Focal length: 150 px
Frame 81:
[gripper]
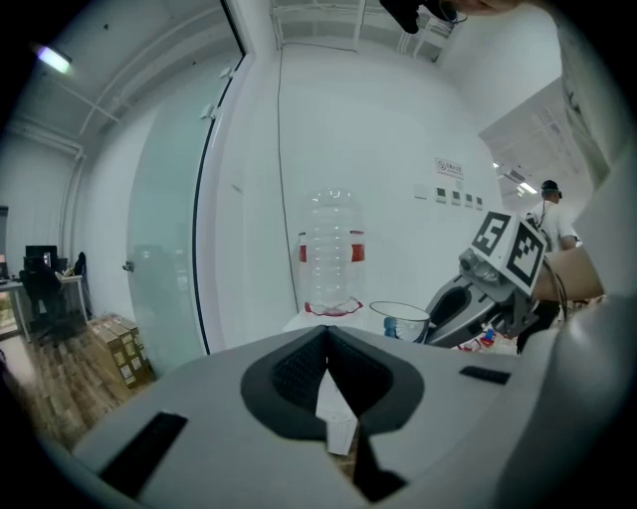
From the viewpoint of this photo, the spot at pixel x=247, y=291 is 762 mm away.
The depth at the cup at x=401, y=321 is 131 mm.
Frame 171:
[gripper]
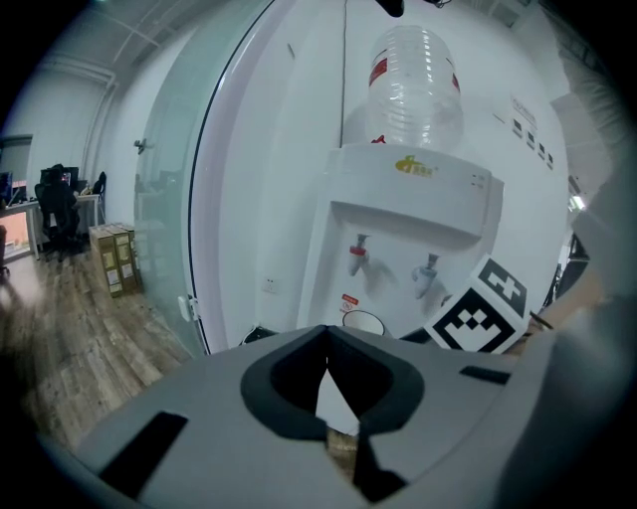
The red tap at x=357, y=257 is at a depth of 226 mm.
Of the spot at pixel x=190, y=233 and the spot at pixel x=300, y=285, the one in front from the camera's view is the spot at pixel x=190, y=233.
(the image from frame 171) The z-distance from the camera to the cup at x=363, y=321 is 280 mm.
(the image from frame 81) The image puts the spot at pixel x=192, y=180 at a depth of 449 mm.
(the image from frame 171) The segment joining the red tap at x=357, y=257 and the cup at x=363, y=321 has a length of 145 mm.
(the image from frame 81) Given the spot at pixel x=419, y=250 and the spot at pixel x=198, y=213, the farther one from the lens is the spot at pixel x=419, y=250.
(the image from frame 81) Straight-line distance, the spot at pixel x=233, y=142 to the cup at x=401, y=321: 908 mm.
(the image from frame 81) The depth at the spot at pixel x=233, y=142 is 573 mm.
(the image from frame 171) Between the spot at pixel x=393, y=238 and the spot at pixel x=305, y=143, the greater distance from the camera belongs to the spot at pixel x=305, y=143.
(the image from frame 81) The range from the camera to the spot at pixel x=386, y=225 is 751 mm.
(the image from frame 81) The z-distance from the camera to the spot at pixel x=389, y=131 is 725 mm.
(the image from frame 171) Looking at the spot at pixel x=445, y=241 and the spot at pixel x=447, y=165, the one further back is the spot at pixel x=445, y=241.
